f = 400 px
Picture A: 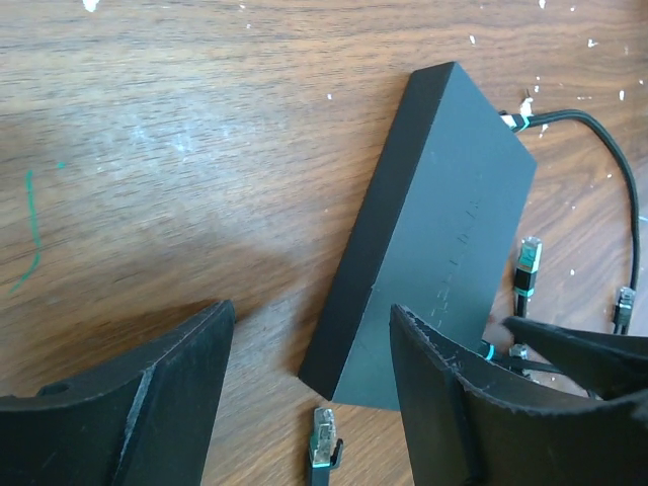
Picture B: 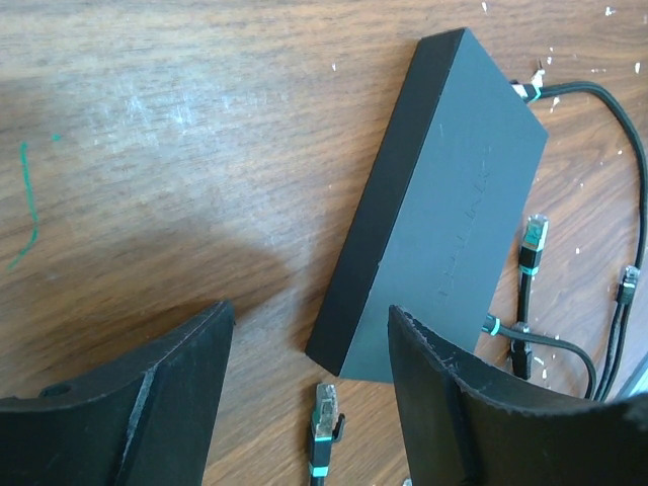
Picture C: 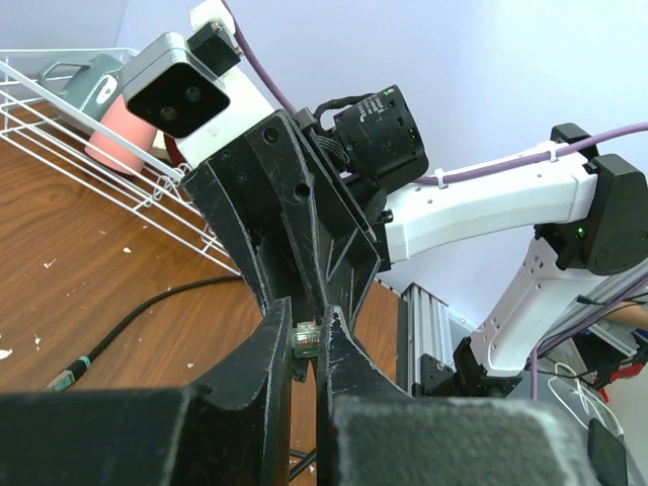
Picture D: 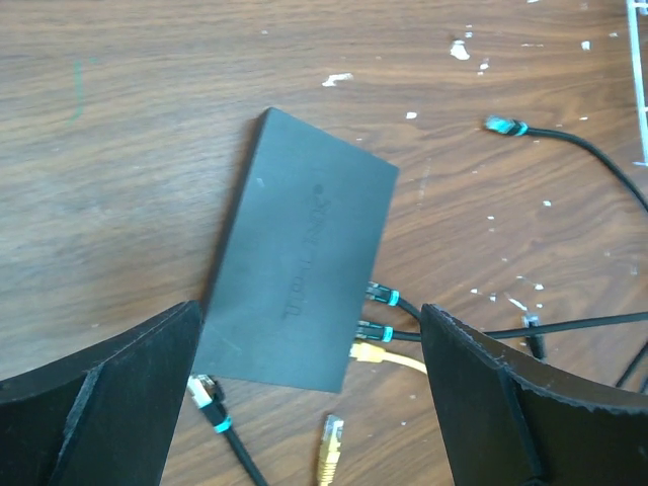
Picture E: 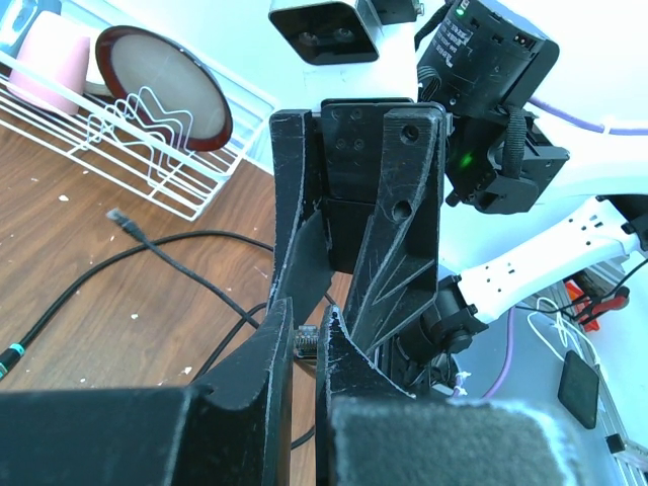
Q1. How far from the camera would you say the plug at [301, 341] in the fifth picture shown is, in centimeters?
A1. 14.2 cm

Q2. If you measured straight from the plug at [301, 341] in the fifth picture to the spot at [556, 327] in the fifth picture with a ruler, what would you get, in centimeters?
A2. 96.3 cm

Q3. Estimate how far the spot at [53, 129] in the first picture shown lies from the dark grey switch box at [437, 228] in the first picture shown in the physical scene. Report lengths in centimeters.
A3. 15.1 cm

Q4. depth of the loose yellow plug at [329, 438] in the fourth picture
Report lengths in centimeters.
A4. 27.6 cm

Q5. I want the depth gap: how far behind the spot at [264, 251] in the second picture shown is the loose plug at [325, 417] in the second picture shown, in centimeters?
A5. 2.4 cm

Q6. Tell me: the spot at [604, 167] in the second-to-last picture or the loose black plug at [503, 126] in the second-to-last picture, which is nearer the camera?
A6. The loose black plug at [503, 126] in the second-to-last picture

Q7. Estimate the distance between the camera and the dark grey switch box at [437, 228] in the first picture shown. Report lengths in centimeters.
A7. 18.6 cm

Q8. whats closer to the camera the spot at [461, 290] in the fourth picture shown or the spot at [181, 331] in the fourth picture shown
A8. The spot at [181, 331] in the fourth picture shown

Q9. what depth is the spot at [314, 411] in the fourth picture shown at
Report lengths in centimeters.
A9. 28.0 cm

